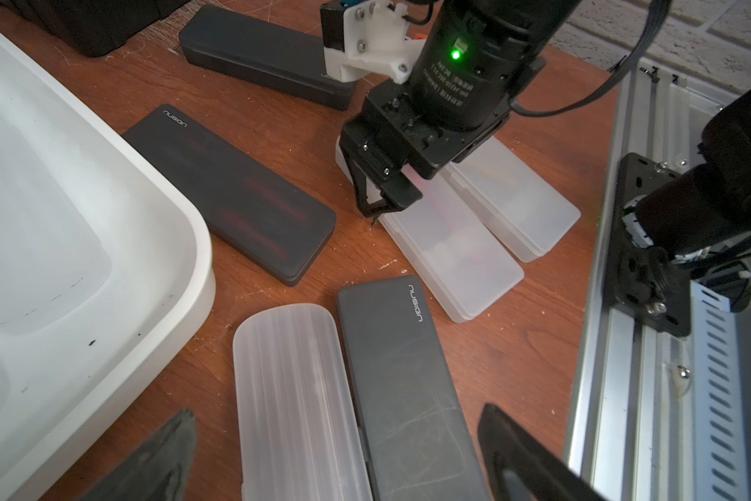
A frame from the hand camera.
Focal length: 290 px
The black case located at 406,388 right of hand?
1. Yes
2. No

1

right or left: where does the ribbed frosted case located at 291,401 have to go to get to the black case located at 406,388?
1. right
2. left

1

